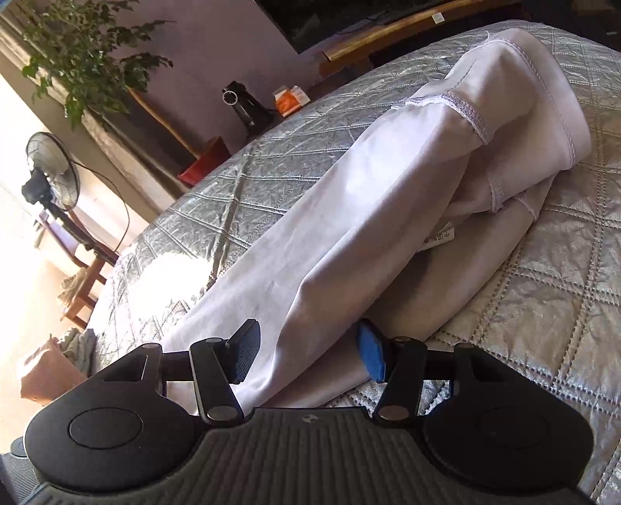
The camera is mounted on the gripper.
**Question:** what depth is the garment at (388, 202) at
**Answer:** approx. 12.2cm

**Question:** Depth of the surface at (465, 240) from the viewer?
**Answer:** approx. 14.4cm

**Question:** Camera-to-surface at (168, 222) range?
**Answer:** approx. 58.1cm

**Question:** Which is nearer in depth, the surface at (453, 40) or the surface at (360, 369)?
**Answer:** the surface at (360, 369)

**Question:** Relative to the camera, is the surface at (482, 335) farther off than the surface at (129, 93)? (yes/no)
**Answer:** no

**Question:** How far is the garment at (388, 202) away from the surface at (482, 335)?
**Answer:** approx. 8.1cm

**Question:** Quick one: depth of the surface at (325, 30)?
**Answer:** approx. 80.4cm

